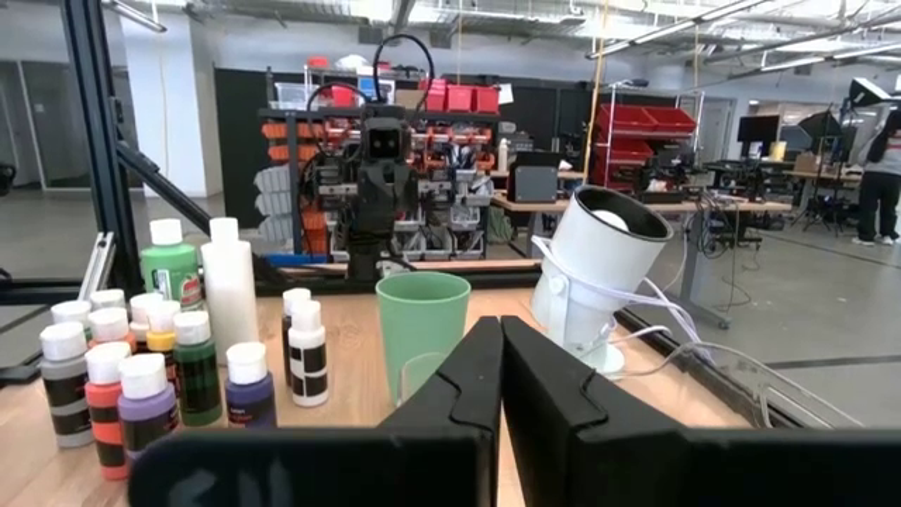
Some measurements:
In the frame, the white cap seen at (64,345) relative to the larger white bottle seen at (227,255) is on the left.
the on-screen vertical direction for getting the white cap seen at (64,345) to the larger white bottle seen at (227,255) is up
